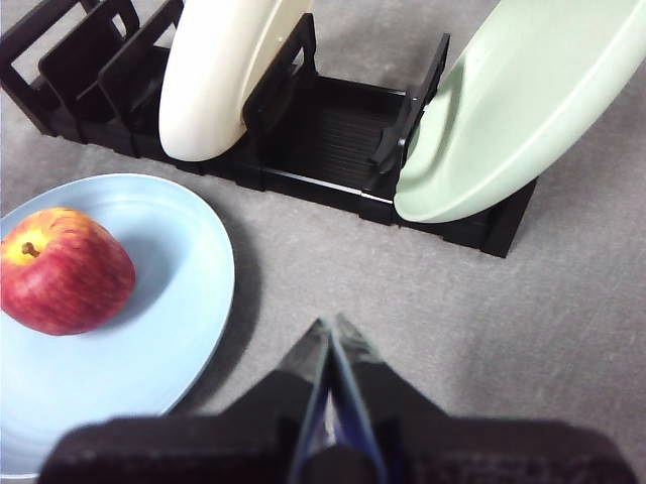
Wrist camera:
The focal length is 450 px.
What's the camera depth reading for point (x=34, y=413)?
Estimated at 26.4 cm.
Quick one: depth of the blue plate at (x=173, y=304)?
Its depth is about 29.7 cm.
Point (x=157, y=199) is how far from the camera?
33.1 cm.
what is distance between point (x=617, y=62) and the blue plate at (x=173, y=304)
Around 26.6 cm, point to point.
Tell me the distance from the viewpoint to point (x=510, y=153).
About 18.1 cm from the camera.
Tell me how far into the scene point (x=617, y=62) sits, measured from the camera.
Maybe 15.8 cm.
